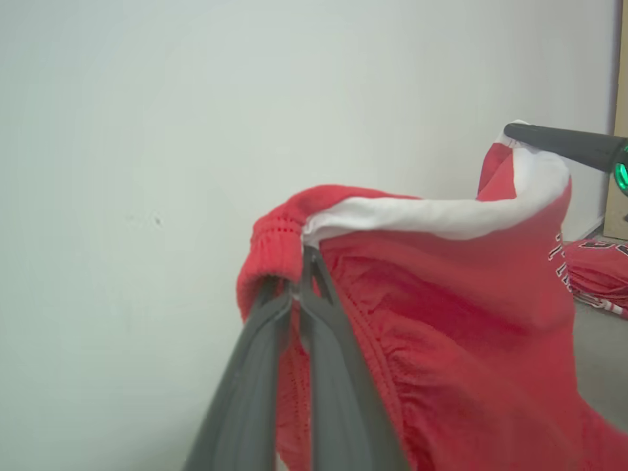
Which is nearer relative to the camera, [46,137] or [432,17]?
[46,137]

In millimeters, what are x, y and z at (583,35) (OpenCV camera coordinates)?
(773, -573, 932)

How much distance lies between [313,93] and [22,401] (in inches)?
24.27

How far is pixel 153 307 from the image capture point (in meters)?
0.442

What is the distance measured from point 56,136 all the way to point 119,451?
18.00 inches

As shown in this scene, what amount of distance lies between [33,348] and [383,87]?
694 mm

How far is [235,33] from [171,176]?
224 millimetres

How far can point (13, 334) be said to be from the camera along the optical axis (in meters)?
0.354

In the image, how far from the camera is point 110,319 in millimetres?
412

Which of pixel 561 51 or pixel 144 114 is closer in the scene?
pixel 144 114

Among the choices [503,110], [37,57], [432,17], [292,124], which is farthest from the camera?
[503,110]

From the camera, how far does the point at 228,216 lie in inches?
19.11

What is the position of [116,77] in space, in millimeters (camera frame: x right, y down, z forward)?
(-246, -199, 382)

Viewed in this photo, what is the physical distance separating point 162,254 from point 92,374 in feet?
0.639

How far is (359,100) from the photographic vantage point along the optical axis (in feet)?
1.931

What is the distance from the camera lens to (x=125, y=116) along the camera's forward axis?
39.4 centimetres

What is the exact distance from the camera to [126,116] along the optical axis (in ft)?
1.293

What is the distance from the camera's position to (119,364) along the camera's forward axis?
1.396 feet

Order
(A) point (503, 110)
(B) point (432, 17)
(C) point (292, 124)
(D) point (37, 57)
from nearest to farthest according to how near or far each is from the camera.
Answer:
(D) point (37, 57), (C) point (292, 124), (B) point (432, 17), (A) point (503, 110)

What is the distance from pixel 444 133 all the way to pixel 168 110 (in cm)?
57.2

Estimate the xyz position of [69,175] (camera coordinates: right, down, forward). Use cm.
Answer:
(-30.3, -7.5, 36.9)

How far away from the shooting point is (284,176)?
1.734 feet

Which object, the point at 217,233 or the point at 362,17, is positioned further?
the point at 362,17
